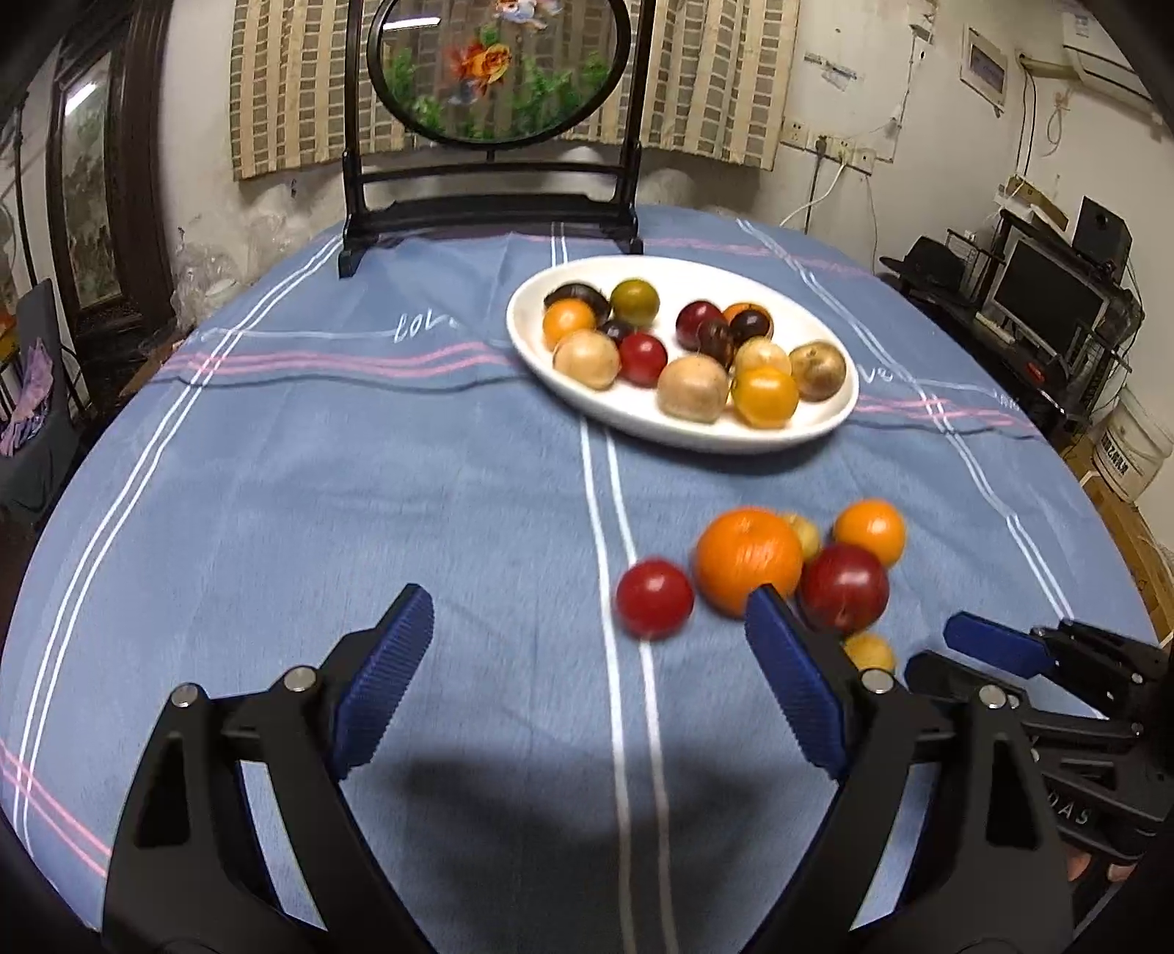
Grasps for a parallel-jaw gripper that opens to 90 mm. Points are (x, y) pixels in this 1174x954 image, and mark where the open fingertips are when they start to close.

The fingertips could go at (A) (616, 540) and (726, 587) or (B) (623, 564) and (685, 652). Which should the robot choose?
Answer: B

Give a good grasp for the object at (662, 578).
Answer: [[591, 585], [710, 635]]

